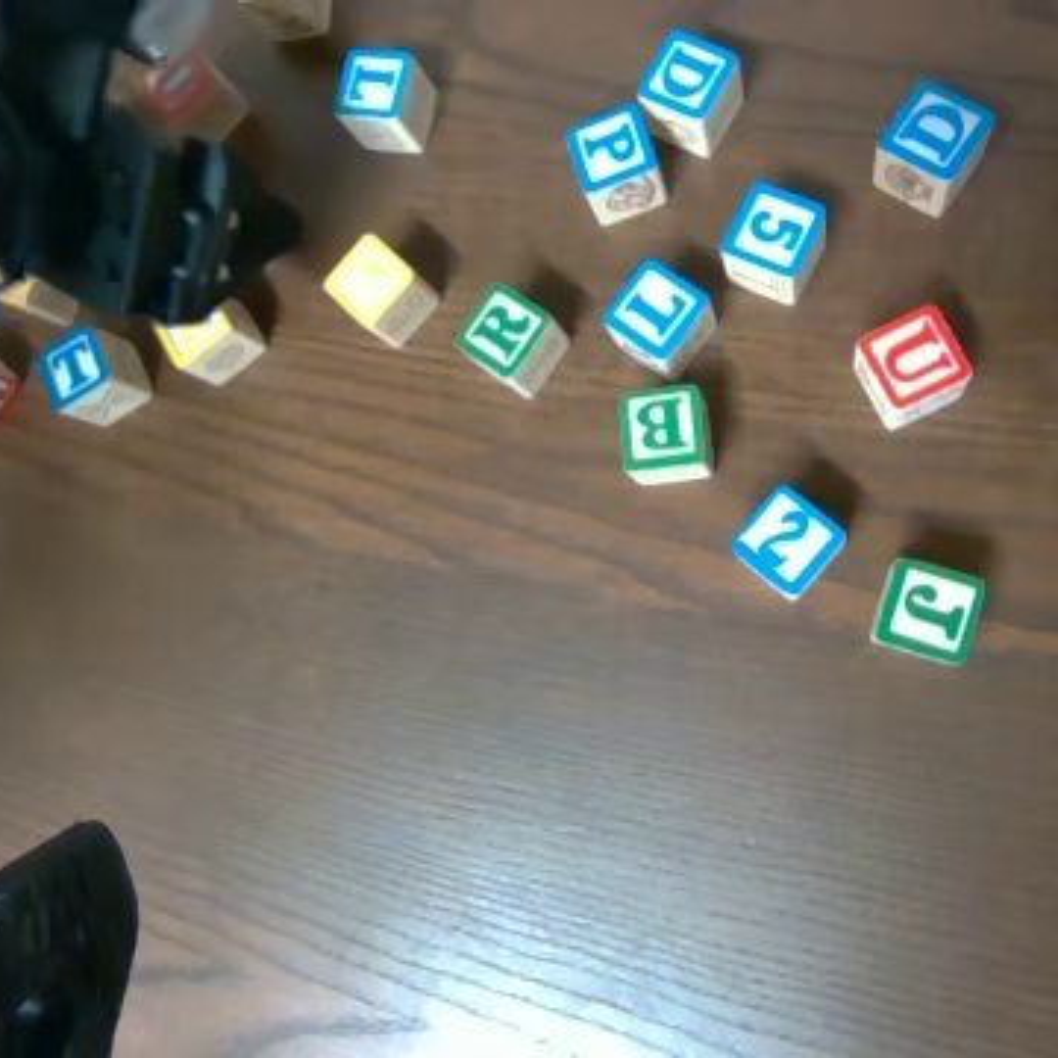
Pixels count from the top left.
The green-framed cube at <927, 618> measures 1.2 inches across.
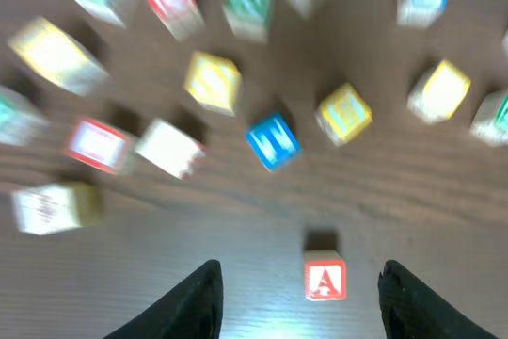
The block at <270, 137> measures 1.2 inches across.
